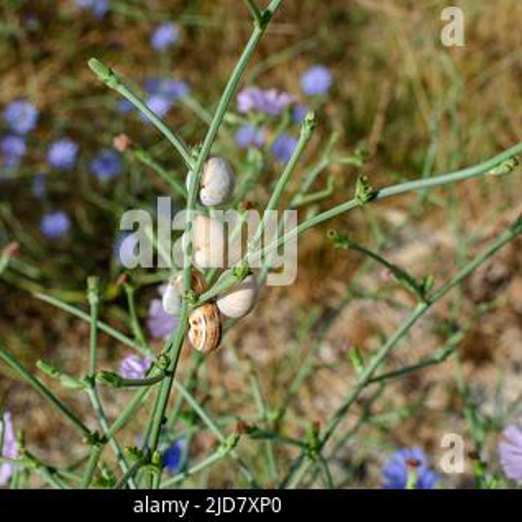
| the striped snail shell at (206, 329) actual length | 1.3 centimetres |
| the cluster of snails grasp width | 2.1 centimetres |
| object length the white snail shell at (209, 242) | 1.3 centimetres |
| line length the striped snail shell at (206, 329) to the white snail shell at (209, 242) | 2.3 centimetres |
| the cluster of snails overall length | 5.1 centimetres |
